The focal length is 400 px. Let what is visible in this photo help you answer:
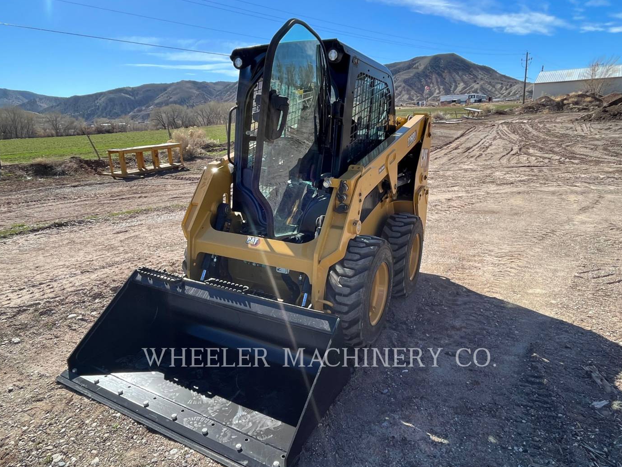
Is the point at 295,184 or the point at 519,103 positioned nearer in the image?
the point at 295,184

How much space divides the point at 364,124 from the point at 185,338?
2.73 metres

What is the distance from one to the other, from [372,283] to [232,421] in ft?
4.77

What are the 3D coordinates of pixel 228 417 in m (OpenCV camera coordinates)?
(-0.56, 1.25, 2.73)

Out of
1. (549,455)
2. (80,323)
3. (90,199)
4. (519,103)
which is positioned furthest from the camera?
(519,103)

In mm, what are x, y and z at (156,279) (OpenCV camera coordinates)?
(-1312, 389, 3418)

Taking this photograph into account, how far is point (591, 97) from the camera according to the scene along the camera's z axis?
38463mm

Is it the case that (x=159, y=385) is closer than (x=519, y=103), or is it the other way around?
(x=159, y=385)

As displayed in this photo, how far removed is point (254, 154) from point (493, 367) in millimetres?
2746

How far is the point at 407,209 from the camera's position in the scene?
203 inches

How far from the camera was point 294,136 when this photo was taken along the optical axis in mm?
3547

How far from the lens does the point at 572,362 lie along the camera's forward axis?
11.7ft

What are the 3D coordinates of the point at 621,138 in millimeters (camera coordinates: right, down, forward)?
(13725, -4194, 17981)

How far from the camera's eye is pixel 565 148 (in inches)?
667

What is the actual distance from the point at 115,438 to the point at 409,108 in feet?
218

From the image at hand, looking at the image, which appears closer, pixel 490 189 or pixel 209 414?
pixel 209 414

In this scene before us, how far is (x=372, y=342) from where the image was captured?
11.3 ft

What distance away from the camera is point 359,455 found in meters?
2.60

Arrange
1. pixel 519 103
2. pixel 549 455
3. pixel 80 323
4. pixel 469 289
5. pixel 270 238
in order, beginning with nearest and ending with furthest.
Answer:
pixel 549 455
pixel 270 238
pixel 80 323
pixel 469 289
pixel 519 103

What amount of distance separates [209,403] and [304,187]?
6.45 ft

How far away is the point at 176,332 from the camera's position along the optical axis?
358cm

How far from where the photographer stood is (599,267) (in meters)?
5.58

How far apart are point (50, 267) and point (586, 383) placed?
633 centimetres
